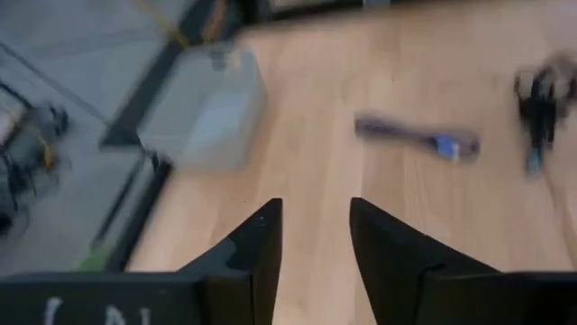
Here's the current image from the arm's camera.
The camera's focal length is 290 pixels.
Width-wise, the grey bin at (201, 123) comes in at 16.9 centimeters.
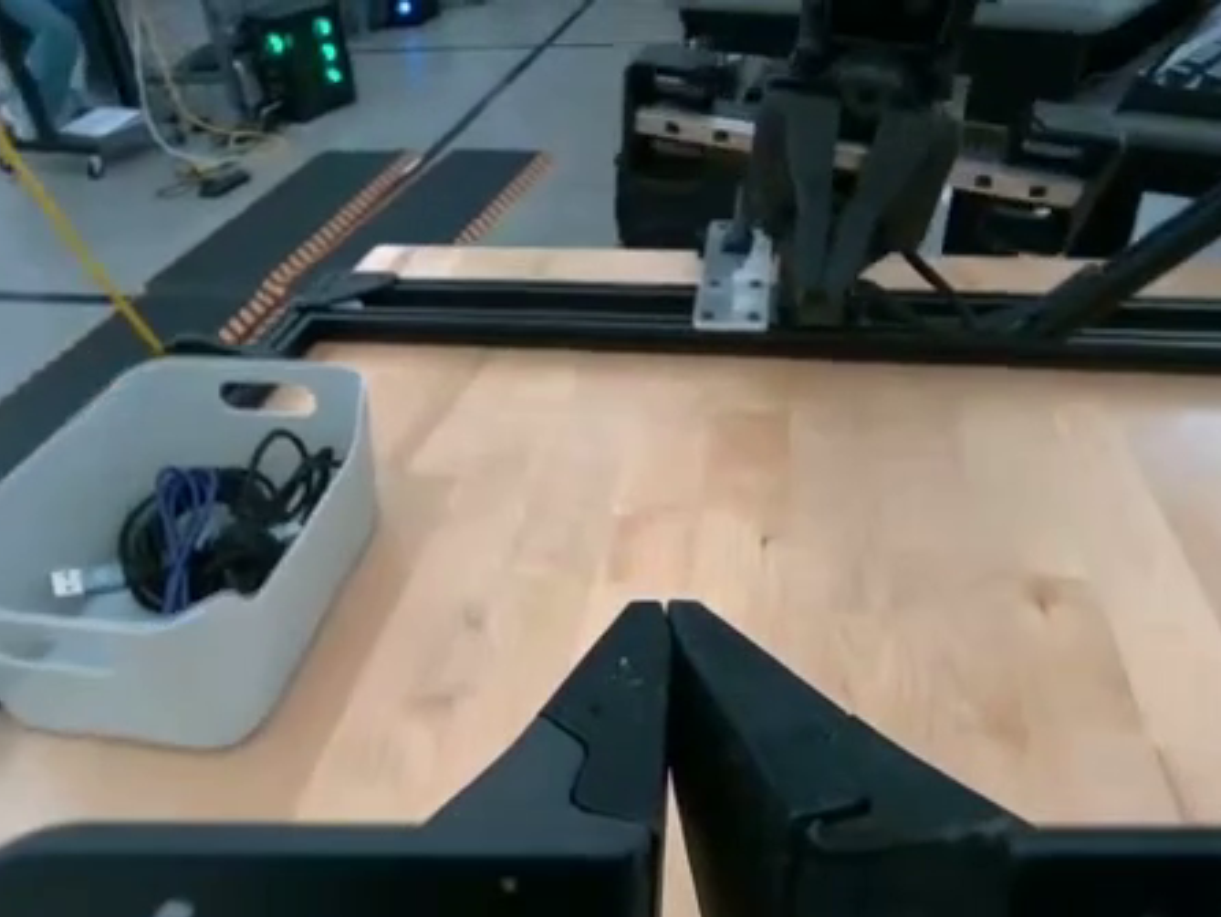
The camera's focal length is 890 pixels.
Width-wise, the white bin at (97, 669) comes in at 21.2 centimeters.
